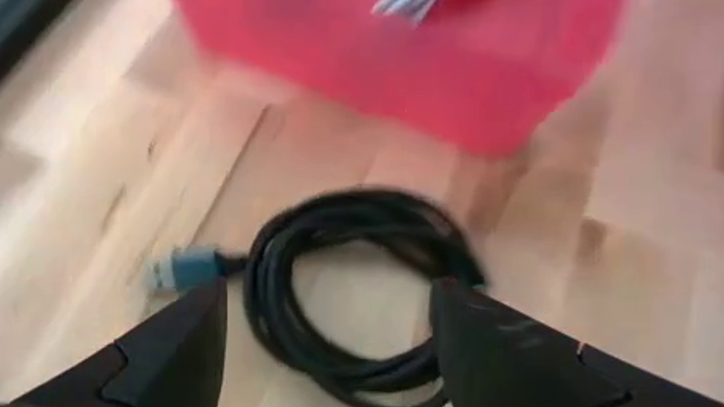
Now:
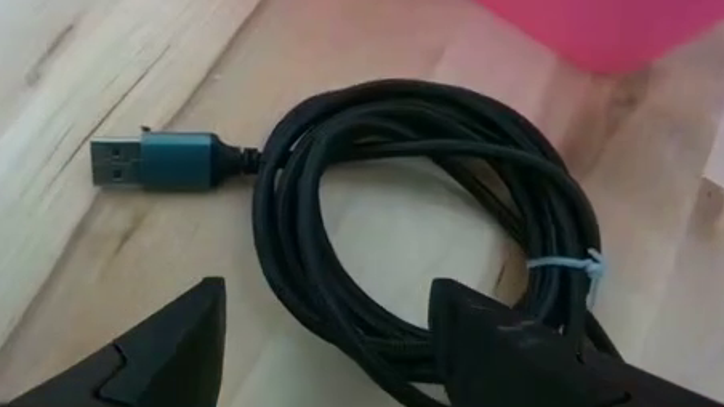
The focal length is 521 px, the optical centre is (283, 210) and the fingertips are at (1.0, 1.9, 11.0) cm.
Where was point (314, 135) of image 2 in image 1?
[280, 238]
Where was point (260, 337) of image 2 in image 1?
[261, 385]
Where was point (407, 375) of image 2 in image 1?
[357, 388]
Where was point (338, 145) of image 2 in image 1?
[298, 242]
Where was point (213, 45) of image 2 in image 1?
[213, 185]
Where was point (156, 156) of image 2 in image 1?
[181, 264]
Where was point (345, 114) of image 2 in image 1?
[300, 221]
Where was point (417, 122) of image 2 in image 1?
[351, 218]
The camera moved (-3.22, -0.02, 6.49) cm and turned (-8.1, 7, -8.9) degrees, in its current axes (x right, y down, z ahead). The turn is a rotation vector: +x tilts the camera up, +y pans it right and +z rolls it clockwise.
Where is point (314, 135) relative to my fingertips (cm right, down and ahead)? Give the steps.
Same point in image 1: (280, 238)
Lens distortion: small
With the camera's turn undone = (280, 238) rotated by (8.1, -7, 8.9) degrees = (217, 159)
Shift in x = 217 - 314 = -97 px
Pixels from centre = 217 - 283 = -66 px
Depth = (focal length * move right - pixels from centre * move ahead) / shift = (521 * (-3.22) - (-66) * 6.49) / (-97) = (-1677.62 - (-428.34)) / (-97) = -1249.28 / (-97) = 12.9 cm
Right of the camera = (x - centre x) * depth / focal length = (314 - 283) * 12.9 / 521 = 0.8 cm
Down from the camera = (y - centre y) * depth / focal length = (135 - 210) * 12.9 / 521 = -1.9 cm
From the fingertips = (right, down, depth) - fingertips = (0.8, -1.9, 12.9) - (1.0, 1.9, 11.0) = (-0.2, -3.8, 1.9) cm
Between the fingers? no
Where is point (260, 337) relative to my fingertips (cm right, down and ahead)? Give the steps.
Same point in image 1: (261, 385)
Lens distortion: small
With the camera's turn undone = (261, 385) rotated by (8.1, -7, 8.9) degrees = (178, 298)
Shift in x = 178 - 260 = -82 px
Pixels from centre = 178 - 283 = -105 px
Depth = (focal length * move right - pixels from centre * move ahead) / shift = (521 * (-3.22) - (-105) * 6.49) / (-82) = (-1677.62 - (-681.45)) / (-82) = -996.17 / (-82) = 12.1 cm
Right of the camera = (x - centre x) * depth / focal length = (260 - 283) * 12.1 / 521 = -0.5 cm
Down from the camera = (y - centre y) * depth / focal length = (337 - 210) * 12.1 / 521 = 2.9 cm
From the fingertips = (right, down, depth) - fingertips = (-0.5, 2.9, 12.1) - (1.0, 1.9, 11.0) = (-1.5, 1.0, 1.1) cm
Between the fingers? maybe
